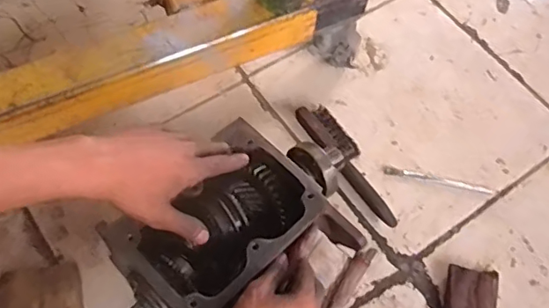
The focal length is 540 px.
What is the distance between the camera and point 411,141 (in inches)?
34.30

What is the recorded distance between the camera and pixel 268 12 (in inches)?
29.83

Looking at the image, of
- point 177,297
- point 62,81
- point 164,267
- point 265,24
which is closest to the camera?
point 177,297

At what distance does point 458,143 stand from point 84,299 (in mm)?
620

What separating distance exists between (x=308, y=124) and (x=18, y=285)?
1.574 ft

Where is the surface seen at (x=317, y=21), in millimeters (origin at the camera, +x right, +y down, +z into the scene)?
(64, -198, 814)

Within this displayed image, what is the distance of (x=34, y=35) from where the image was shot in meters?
0.92

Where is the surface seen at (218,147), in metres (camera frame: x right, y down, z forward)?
(-0.060, -0.007, 0.575)

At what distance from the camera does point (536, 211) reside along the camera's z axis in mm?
828

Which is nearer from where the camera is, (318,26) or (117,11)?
(318,26)

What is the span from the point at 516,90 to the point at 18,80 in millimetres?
784

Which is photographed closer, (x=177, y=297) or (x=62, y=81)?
(x=177, y=297)

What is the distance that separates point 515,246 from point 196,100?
54.6 cm

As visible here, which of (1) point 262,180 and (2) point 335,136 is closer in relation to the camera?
(1) point 262,180

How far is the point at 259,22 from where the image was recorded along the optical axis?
2.488ft

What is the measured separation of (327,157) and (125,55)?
0.30 m

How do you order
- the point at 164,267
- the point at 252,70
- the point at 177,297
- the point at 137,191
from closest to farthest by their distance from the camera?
the point at 137,191
the point at 177,297
the point at 164,267
the point at 252,70

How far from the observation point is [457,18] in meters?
1.01

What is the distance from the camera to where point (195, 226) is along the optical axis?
503 mm

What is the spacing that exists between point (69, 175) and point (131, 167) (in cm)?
4.9

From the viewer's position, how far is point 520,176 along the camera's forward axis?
0.86 m

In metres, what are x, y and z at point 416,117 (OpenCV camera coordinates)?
(0.233, -0.060, 0.892)

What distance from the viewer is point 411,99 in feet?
2.98
